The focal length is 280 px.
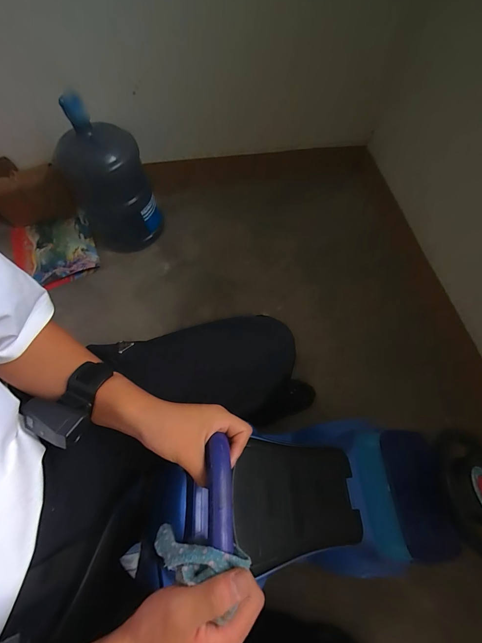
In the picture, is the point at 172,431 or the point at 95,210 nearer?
the point at 172,431

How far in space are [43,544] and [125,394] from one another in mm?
159

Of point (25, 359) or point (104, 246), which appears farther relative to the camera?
point (104, 246)

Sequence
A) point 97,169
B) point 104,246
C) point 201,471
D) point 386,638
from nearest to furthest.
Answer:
point 201,471 → point 386,638 → point 97,169 → point 104,246

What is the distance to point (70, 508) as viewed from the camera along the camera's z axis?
11.83 inches

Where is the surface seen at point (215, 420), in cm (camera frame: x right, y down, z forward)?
(-2.8, 10.8, 30.4)

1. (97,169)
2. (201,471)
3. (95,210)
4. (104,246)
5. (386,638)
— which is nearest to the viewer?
(201,471)

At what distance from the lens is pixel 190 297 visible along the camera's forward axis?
3.489 ft

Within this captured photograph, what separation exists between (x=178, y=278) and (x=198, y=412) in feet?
2.762

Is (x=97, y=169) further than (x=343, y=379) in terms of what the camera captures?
Yes

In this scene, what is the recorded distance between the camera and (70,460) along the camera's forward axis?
0.299 meters

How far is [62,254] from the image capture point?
3.655ft

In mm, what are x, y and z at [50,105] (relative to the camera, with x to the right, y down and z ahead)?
(-532, -600, 779)

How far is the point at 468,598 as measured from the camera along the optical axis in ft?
1.933

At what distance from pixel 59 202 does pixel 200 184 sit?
0.574 meters

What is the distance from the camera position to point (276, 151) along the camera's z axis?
1.100 meters

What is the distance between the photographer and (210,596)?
0.211 meters

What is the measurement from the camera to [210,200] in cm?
128.9

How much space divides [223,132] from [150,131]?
349 millimetres

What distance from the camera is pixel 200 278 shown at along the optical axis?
3.508ft

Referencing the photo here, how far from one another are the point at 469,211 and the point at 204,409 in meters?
0.521

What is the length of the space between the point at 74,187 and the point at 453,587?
153.2 centimetres

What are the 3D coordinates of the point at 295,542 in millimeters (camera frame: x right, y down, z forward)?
(79, 324, 404)
